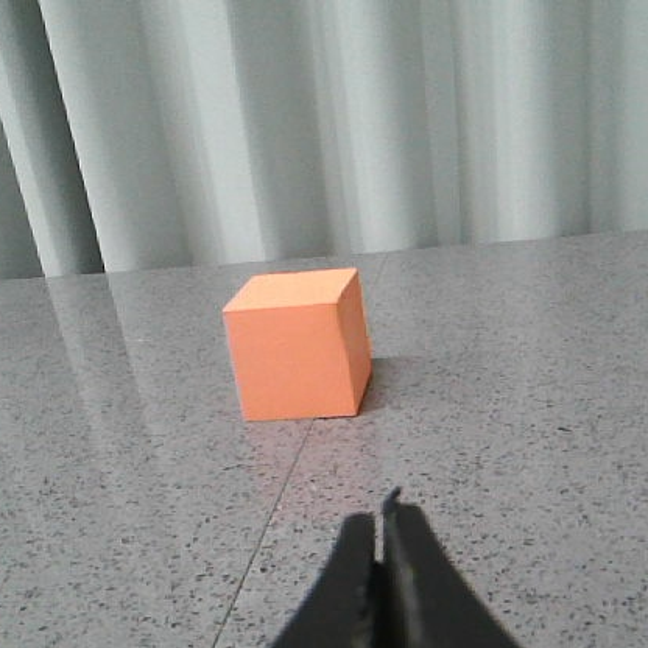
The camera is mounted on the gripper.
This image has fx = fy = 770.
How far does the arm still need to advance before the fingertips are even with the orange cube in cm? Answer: It's 26.3 cm.
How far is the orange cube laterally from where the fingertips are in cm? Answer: It comes to 4.3 cm left.
